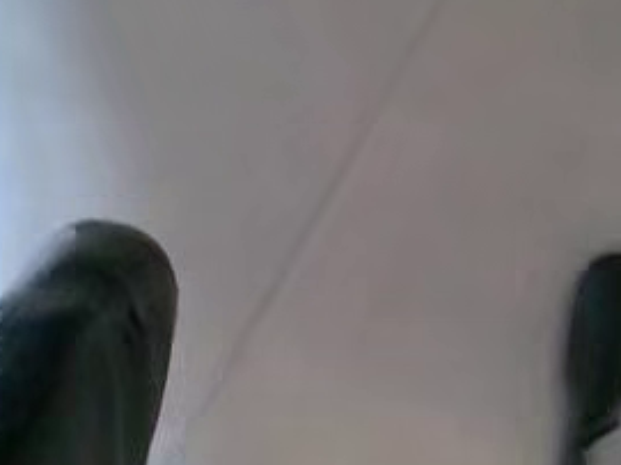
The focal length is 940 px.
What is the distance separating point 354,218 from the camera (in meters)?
0.654

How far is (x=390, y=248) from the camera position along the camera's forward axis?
650mm

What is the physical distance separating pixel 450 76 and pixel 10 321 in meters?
0.595

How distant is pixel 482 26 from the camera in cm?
64.8

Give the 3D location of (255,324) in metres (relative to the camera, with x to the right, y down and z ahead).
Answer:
(-0.039, 0.065, 0.662)

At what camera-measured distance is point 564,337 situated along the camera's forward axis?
62.5 cm

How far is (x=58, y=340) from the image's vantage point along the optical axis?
0.075m

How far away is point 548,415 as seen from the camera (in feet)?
2.082

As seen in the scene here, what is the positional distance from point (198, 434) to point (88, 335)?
1.995ft

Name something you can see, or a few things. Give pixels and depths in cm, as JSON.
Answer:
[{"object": "tiled floor", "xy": [392, 145], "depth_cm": 65.2}]

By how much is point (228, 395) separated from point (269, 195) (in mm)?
144

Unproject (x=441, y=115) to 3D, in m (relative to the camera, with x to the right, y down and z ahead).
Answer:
(0.091, -0.081, 0.647)

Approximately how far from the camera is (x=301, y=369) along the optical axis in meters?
0.659

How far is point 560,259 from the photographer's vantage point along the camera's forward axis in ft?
2.083
